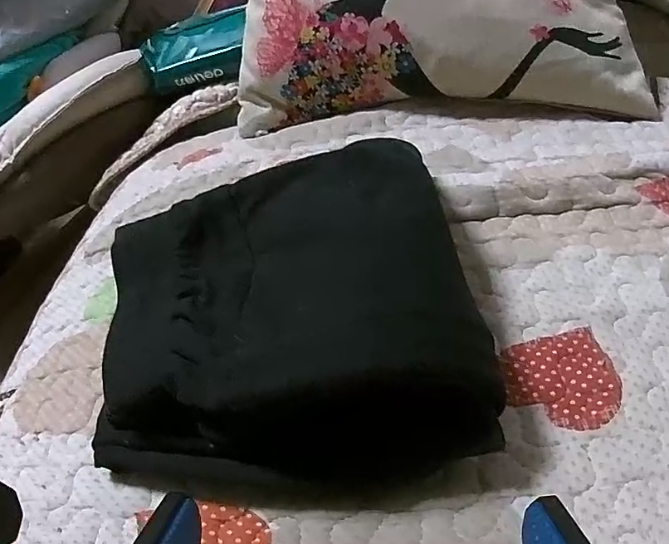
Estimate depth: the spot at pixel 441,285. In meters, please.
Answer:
Around 0.19 metres.
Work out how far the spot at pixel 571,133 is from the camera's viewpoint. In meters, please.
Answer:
I'd say 0.35 metres.
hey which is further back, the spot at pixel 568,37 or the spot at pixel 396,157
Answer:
Looks like the spot at pixel 568,37.
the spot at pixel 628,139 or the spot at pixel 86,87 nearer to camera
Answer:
I'd say the spot at pixel 628,139.
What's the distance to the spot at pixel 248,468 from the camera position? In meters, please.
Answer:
0.19 metres or so.
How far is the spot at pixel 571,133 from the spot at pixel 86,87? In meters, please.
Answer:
Roughly 0.49 metres in a straight line.
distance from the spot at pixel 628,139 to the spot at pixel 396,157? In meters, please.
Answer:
Just about 0.21 metres.
